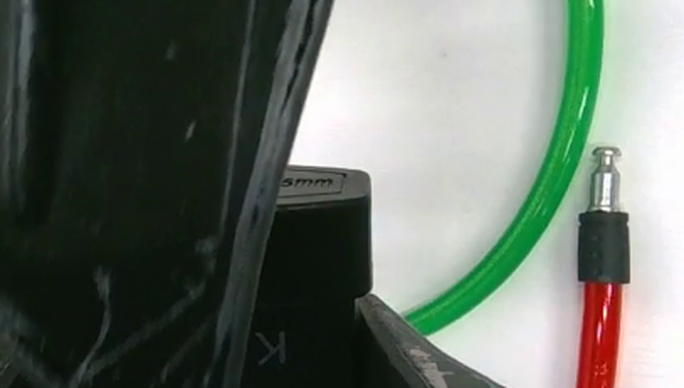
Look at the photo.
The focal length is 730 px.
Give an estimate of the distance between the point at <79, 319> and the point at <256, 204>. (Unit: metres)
Best guess: 0.021 m.

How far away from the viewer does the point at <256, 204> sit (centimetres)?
It's roughly 7.1 cm from the lens.

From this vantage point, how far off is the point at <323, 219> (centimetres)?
Its depth is about 10.9 cm.

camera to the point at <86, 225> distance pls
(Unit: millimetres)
It's about 65 mm away.

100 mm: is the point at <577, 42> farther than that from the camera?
yep

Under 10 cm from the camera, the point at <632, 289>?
nope

